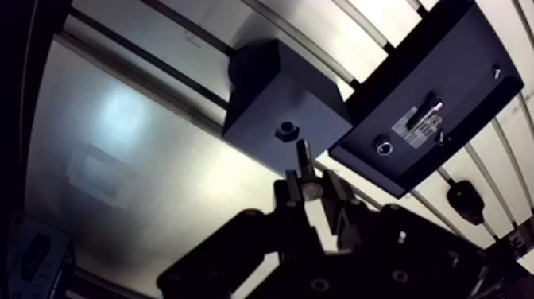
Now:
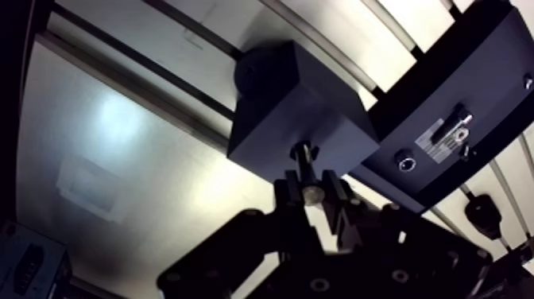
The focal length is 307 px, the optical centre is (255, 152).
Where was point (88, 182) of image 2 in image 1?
[96, 169]
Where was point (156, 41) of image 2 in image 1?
[161, 41]
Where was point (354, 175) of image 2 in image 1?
[335, 157]
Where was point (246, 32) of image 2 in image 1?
[238, 32]
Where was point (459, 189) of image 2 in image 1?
[439, 175]
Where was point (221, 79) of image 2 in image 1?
[217, 74]
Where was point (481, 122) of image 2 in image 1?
[454, 109]
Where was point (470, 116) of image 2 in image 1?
[441, 103]
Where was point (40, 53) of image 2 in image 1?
[58, 51]
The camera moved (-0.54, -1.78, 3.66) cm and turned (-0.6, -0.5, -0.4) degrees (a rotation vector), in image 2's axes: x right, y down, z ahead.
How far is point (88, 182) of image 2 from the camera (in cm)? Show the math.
In image 1: (96, 169)
Lens distortion: too large to triangulate
Depth ≈ 31.5 cm
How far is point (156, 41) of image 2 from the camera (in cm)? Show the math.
In image 1: (161, 41)
Lens distortion: too large to triangulate
Depth ≈ 22.2 cm
